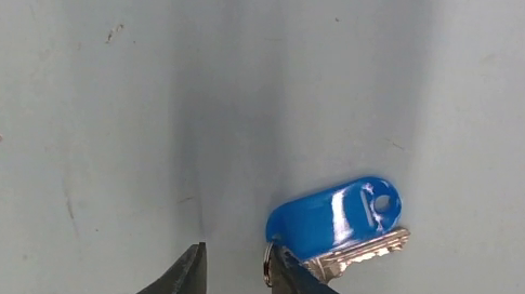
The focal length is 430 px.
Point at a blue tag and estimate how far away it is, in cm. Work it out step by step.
Position in the image: (351, 213)
Edges: (269, 240), (400, 197)
Span in pixels = √((400 - 269)² + (240 - 197)²) = 138 px
Physical span ≈ 4.9 cm
Distance = focal length · physical span / span in pixels = 430 · 4.9 / 138 = 15.3 cm
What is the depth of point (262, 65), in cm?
14.1
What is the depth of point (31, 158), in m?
0.155
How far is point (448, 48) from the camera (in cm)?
13.6
